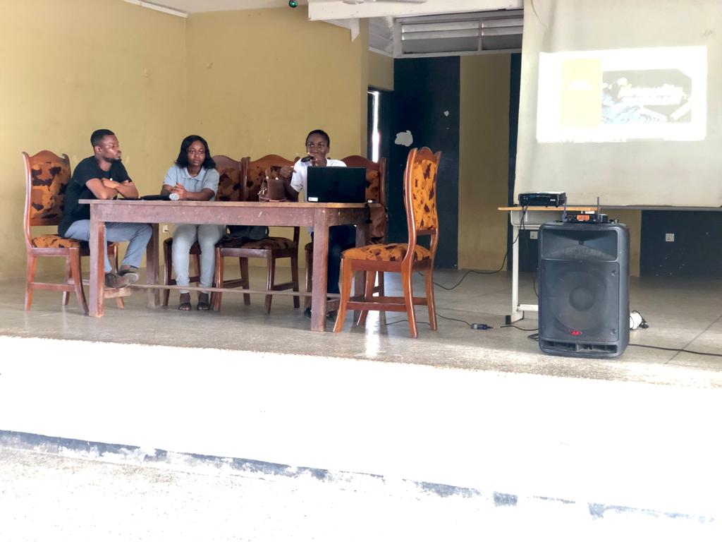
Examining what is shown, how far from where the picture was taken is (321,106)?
8.13m

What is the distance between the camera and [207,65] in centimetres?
848

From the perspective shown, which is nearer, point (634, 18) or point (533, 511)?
point (533, 511)

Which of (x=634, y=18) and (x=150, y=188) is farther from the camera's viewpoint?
(x=150, y=188)

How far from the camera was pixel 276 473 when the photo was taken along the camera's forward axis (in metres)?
3.53

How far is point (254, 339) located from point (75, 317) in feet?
4.09

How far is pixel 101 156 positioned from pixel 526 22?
2982mm

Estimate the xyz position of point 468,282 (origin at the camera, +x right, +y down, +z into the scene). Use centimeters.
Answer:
(94, 10, 736)

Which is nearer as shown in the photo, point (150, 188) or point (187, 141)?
point (187, 141)

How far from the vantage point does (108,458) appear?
12.3 ft

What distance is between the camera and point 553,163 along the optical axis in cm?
559

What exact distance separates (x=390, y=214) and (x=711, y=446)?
6960mm

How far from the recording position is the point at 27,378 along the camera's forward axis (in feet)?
12.7

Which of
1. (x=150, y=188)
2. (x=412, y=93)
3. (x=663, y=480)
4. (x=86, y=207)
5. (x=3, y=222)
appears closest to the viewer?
(x=663, y=480)

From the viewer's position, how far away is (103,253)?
14.9ft

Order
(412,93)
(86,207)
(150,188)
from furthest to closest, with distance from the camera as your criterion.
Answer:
1. (412,93)
2. (150,188)
3. (86,207)

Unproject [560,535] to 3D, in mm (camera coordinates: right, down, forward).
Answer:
(678, 895, 2850)

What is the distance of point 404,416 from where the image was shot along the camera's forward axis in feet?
11.0

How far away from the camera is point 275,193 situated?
453 cm

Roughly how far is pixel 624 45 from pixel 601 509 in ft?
11.4

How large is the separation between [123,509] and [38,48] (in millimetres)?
4960

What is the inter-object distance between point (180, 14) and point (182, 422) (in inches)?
229

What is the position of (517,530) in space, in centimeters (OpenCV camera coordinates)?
(54, 89, 290)
